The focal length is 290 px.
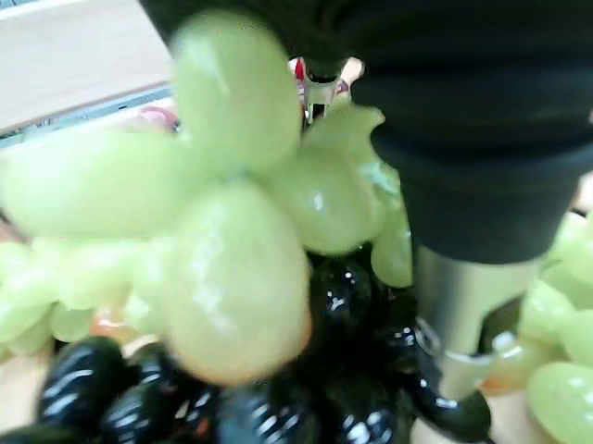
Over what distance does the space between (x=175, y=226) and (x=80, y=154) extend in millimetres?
25

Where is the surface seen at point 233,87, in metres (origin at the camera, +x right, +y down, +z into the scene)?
(-0.016, -0.035, 0.066)

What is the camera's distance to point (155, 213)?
0.074 metres

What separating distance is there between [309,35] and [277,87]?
13mm

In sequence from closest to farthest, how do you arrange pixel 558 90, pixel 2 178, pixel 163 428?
pixel 558 90, pixel 2 178, pixel 163 428

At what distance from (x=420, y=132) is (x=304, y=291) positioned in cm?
5.7

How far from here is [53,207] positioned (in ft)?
0.213

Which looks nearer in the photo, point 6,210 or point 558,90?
point 558,90

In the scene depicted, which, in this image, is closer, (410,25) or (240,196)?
(410,25)

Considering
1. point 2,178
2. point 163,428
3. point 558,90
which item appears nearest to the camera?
point 558,90

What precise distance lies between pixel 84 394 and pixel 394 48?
0.120 meters

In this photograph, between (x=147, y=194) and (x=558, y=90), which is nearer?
(x=558, y=90)

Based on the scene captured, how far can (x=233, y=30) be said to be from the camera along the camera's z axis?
0.063m

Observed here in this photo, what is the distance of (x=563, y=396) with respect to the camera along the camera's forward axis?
0.343ft

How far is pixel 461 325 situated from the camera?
0.225ft

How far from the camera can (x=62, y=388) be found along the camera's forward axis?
3.43 inches

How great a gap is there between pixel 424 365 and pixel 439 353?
10 millimetres

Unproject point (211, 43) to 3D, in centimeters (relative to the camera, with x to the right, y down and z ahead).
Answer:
(-2.0, -4.2, 6.3)

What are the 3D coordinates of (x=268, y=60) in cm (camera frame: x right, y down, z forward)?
(-0.8, -4.1, 6.7)

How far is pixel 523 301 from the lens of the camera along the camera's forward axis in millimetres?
64

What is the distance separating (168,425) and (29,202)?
0.071 m

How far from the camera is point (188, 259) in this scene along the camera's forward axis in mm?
71

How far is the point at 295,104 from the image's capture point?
75mm
